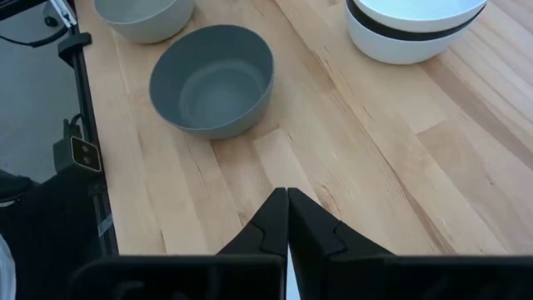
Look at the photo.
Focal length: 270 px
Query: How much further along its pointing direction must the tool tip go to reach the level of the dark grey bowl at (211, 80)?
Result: approximately 312 mm
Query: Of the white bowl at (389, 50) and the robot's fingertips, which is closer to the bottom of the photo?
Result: the robot's fingertips
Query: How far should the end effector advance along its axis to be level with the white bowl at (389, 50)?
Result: approximately 257 mm
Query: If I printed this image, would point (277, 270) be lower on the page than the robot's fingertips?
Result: yes
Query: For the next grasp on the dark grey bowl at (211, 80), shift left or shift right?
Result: left
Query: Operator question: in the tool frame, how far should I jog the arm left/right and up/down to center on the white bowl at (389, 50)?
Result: 141 mm to the right / 56 mm up
